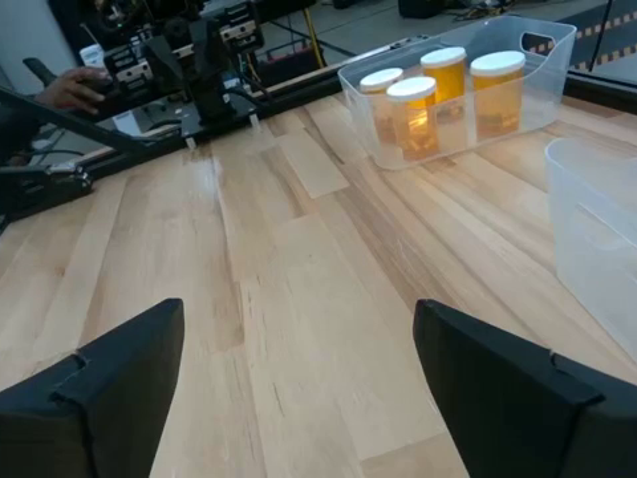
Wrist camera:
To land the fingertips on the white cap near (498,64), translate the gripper 204 millimetres to the right, 70 millimetres up and 328 millimetres forward.
